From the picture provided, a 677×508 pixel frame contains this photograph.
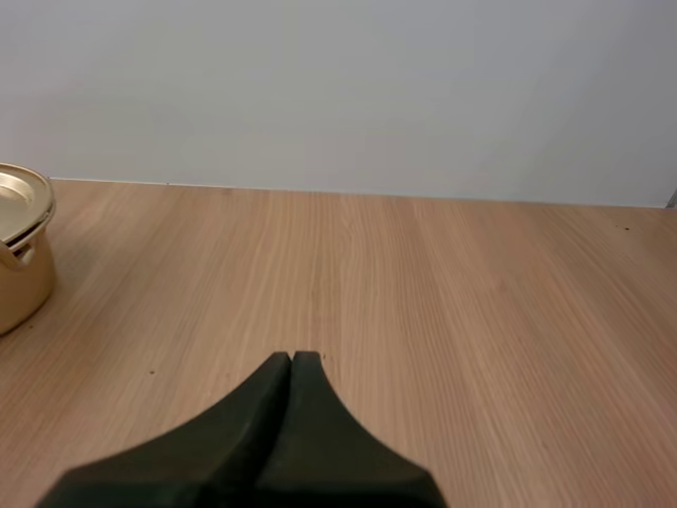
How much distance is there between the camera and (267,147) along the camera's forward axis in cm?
45.5

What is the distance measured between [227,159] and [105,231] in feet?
0.489

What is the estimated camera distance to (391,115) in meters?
0.436

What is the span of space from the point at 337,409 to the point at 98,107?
18.38 inches

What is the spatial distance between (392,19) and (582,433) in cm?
37.1

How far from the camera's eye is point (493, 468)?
224mm

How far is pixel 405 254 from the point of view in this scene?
0.391m

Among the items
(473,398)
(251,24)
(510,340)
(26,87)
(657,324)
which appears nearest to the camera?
(473,398)

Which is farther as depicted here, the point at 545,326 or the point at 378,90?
the point at 378,90

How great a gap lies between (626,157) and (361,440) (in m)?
0.535

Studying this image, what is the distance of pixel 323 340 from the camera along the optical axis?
295 mm

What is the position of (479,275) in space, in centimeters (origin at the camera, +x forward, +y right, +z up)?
(36.9, 12.5, -1.6)

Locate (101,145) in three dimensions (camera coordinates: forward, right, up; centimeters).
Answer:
(45.1, -26.7, 12.5)

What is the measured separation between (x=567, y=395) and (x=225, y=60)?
41.1cm

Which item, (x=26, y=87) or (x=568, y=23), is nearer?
(x=568, y=23)

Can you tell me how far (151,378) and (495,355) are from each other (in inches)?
9.18

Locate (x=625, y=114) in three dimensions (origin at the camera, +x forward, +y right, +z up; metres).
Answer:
(0.438, 0.307, 0.155)

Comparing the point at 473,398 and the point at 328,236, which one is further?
the point at 328,236

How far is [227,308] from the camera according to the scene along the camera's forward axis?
316 millimetres

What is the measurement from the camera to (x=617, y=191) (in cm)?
49.3

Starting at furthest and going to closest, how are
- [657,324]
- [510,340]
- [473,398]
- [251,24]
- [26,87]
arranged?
1. [26,87]
2. [251,24]
3. [657,324]
4. [510,340]
5. [473,398]

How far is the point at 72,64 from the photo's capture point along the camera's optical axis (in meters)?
0.402

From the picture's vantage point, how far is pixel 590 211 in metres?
0.488
